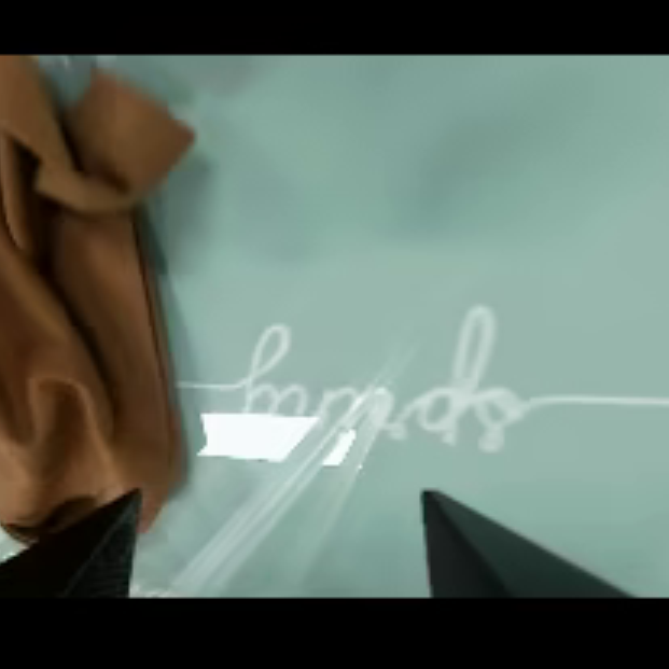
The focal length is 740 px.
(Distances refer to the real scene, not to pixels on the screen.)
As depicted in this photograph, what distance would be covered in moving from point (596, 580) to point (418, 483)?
116 millimetres

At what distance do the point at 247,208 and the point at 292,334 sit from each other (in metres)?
0.04

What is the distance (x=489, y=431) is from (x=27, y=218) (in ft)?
0.58

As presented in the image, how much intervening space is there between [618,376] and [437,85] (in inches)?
3.61

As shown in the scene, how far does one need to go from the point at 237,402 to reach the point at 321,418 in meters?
0.04

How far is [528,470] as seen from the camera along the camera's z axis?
0.23 meters

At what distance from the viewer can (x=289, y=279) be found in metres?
0.24

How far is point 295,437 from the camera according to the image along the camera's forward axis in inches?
10.71

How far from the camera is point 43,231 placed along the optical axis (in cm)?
27.1

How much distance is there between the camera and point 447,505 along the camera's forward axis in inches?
7.21

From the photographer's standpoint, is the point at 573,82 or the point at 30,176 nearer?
the point at 573,82

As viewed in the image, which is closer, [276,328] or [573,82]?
[573,82]

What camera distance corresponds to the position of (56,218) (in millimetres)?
266

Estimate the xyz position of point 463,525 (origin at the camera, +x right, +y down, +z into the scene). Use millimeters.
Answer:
(29, 43, 170)

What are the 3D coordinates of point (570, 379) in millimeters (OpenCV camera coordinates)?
(66, 13, 215)

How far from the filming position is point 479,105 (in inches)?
7.53

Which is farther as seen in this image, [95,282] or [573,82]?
[95,282]

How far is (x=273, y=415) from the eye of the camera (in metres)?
0.27

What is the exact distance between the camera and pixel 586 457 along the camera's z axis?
0.22 metres

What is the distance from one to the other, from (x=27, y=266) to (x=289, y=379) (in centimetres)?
11.0

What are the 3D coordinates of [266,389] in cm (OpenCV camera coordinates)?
(-2.5, 2.0, 26.7)
